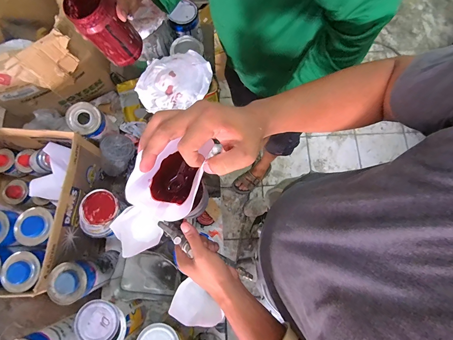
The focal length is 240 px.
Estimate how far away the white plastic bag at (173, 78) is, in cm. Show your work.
Endpoints: (136, 82), (211, 82)
Actual span ≈ 16.9 cm
Span in pixels = 211 - 136 = 75 px
Distance from the camera = focal length * actual span / span in pixels = 240 * 16.9 / 75 = 54.1 cm
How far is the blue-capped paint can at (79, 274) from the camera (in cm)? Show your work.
Endpoints: (47, 292), (119, 253)
Actual span ≈ 20.2 cm
Span in pixels = sqrt((119 - 47)^2 + (292 - 253)^2) = 82 px
Distance from the camera = focal length * actual span / span in pixels = 240 * 20.2 / 82 = 59.1 cm
